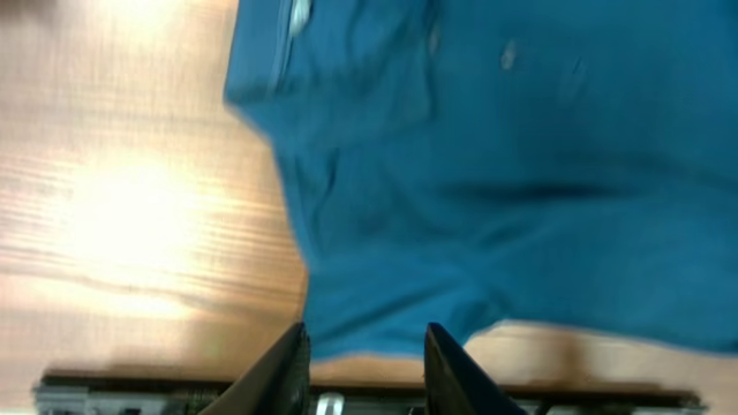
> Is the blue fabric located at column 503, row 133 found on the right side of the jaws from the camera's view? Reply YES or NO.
YES.
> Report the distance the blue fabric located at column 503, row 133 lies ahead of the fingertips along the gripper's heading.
~8.9 in.
